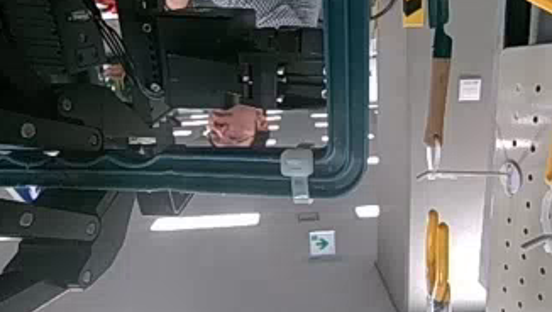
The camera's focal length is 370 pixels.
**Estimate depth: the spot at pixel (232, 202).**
3981 mm.

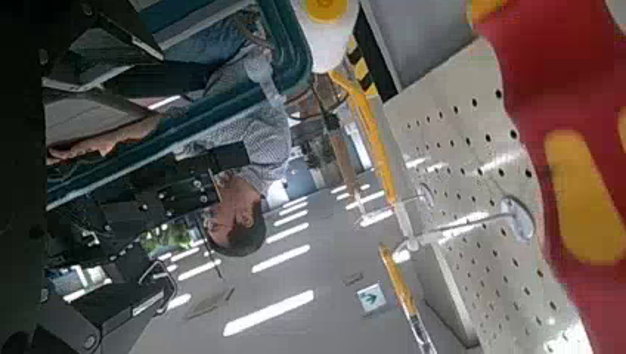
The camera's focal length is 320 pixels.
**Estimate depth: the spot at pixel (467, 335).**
2266 mm.

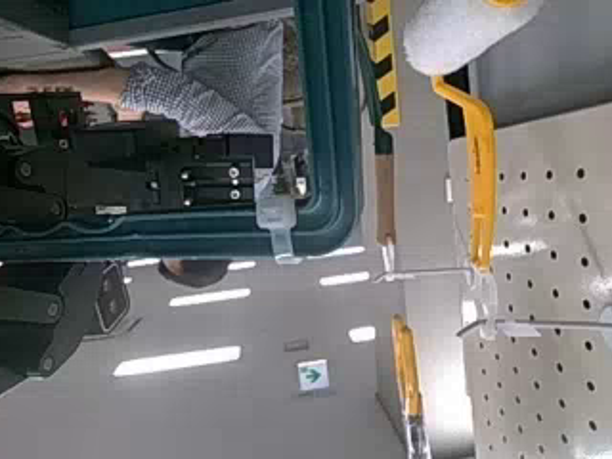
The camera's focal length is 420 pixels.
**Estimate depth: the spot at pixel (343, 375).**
3251 mm.

